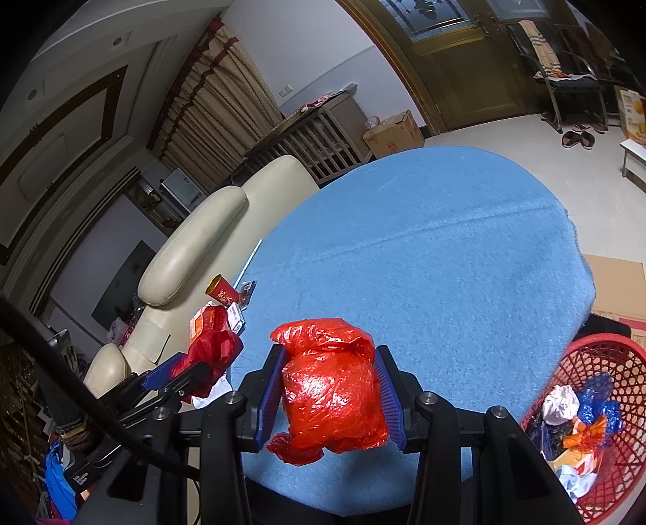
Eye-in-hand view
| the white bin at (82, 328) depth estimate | not found |
| dist the spot at (169, 400) to the spot at (371, 482) | 8 inches |
